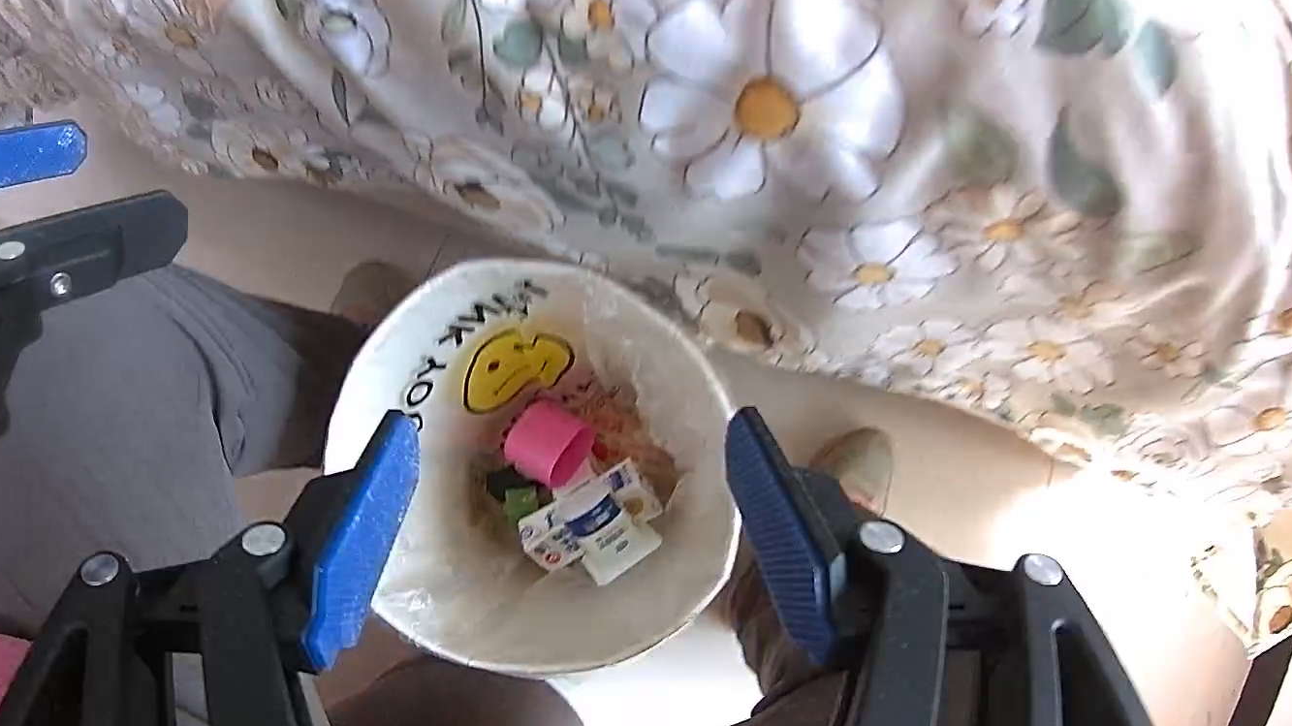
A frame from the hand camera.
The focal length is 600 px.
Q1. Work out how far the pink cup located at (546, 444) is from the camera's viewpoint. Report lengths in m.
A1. about 0.493m

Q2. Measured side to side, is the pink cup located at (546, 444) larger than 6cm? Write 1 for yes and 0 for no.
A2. 1

